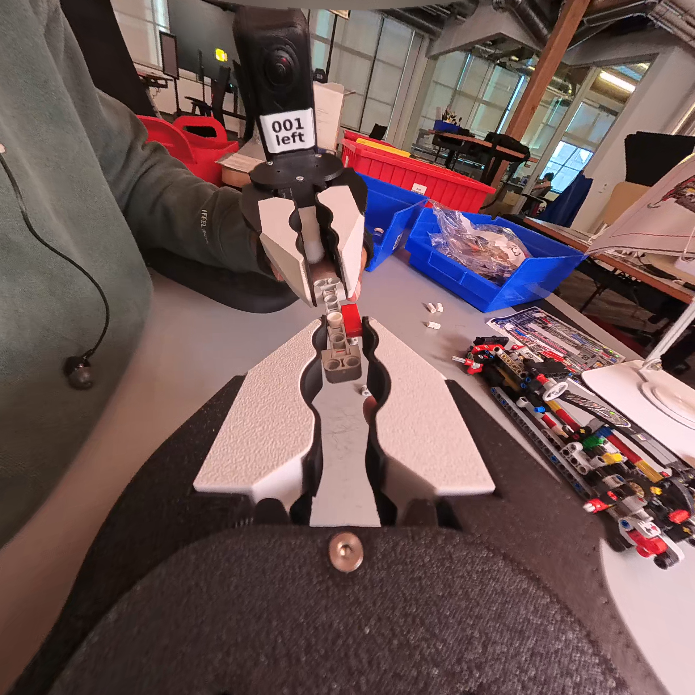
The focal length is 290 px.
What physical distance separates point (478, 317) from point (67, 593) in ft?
1.64

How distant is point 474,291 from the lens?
0.47 m

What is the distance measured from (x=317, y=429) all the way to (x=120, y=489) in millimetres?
158

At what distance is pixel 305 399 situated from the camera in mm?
92

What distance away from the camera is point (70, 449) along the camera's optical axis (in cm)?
16.8

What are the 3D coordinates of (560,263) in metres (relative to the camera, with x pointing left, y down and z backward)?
(-0.371, -0.146, -0.507)

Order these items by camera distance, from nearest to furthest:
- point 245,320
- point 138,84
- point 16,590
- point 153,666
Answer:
1. point 153,666
2. point 16,590
3. point 245,320
4. point 138,84

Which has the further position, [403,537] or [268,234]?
[268,234]

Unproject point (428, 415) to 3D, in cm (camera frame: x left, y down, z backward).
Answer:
(-2.2, 1.9, -8.1)

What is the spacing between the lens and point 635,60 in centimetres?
366.2

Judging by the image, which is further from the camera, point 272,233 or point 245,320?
point 245,320

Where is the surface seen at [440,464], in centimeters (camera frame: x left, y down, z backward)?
(-2.2, 2.7, -6.8)

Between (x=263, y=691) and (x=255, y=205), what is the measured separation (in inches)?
8.91

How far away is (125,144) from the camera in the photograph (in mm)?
296

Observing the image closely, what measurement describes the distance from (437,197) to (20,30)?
2.685 ft

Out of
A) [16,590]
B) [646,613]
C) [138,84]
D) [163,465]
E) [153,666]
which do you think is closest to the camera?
[153,666]

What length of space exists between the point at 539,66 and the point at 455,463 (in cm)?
511.4

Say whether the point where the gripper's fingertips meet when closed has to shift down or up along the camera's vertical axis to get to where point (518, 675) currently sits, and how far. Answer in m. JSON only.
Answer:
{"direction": "down", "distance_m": 0.057}

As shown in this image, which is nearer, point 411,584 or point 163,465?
point 411,584

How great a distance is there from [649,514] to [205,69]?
18.791ft

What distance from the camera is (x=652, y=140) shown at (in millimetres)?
1402

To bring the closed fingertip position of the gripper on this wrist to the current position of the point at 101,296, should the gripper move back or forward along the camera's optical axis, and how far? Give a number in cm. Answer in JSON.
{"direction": "forward", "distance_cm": 4.8}

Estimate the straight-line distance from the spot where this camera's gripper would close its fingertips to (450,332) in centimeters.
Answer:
28.6

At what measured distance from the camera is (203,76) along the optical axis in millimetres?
3892

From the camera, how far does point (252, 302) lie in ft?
1.05

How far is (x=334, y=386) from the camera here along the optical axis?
268 millimetres

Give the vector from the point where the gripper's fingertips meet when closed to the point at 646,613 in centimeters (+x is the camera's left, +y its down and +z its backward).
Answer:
(-18.7, 18.0, -2.9)
